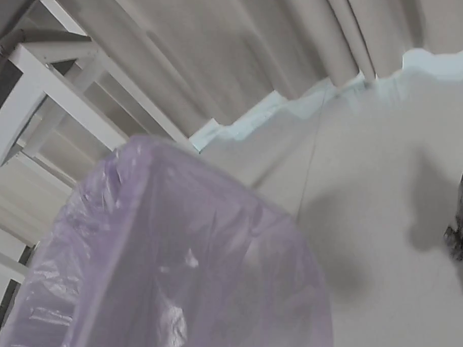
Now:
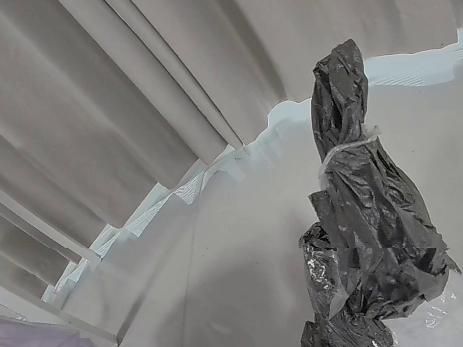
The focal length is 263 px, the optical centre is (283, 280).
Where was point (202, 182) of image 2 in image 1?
[321, 102]
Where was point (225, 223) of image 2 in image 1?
[349, 142]
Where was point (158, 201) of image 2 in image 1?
[271, 109]
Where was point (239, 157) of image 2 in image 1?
[368, 88]
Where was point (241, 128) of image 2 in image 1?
[379, 62]
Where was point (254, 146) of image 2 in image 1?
[383, 82]
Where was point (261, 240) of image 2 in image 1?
[387, 164]
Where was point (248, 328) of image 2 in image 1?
[367, 231]
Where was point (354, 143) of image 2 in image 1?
out of view
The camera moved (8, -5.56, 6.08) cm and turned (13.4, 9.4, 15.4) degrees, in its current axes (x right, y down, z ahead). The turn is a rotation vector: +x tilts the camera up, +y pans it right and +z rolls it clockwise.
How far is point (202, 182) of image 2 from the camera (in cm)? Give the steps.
Same point in image 1: (321, 102)
Lens distortion: too large to triangulate
Depth by eye ≈ 54.0 cm
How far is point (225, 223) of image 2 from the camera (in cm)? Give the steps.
Same point in image 1: (349, 142)
Lens distortion: too large to triangulate
Depth by eye ≈ 41.0 cm
